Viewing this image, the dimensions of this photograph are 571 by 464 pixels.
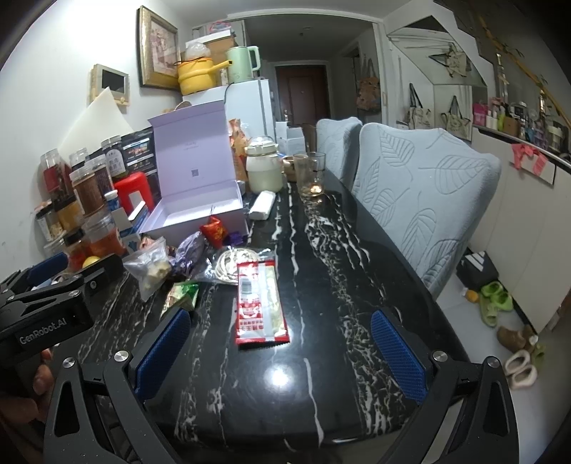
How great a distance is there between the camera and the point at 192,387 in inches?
7.13

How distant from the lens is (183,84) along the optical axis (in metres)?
0.919

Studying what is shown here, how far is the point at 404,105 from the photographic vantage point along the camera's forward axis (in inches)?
60.33

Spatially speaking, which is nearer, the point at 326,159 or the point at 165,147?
the point at 165,147

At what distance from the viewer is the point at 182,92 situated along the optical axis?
0.963m

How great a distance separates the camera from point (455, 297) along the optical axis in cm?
104.6

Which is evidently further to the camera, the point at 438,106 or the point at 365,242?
the point at 438,106

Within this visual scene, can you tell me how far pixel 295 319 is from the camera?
9.93 inches

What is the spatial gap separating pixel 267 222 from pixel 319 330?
285 millimetres

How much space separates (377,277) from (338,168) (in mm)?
566

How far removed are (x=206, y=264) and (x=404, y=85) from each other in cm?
227.9

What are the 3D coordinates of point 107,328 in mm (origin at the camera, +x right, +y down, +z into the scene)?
(-268, 131, 243)

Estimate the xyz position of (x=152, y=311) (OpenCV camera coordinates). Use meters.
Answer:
(-0.192, 0.100, 0.276)

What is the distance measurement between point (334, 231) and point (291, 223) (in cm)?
9.3

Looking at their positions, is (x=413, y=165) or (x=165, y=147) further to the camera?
(x=165, y=147)

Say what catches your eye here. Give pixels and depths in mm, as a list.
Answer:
- long red-and-white packet (261,303): 260 mm

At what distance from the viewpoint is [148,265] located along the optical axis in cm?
29.5

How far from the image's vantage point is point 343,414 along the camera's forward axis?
5.82 inches
